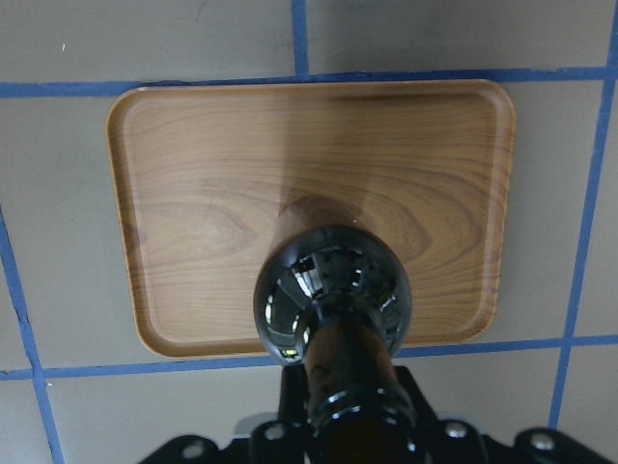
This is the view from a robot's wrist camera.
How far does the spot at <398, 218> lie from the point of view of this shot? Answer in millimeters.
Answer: 373 mm
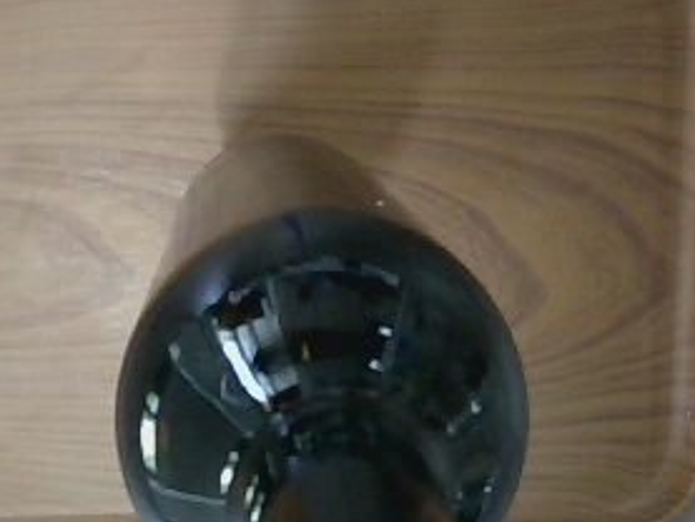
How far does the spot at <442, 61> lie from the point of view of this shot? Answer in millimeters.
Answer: 402 mm
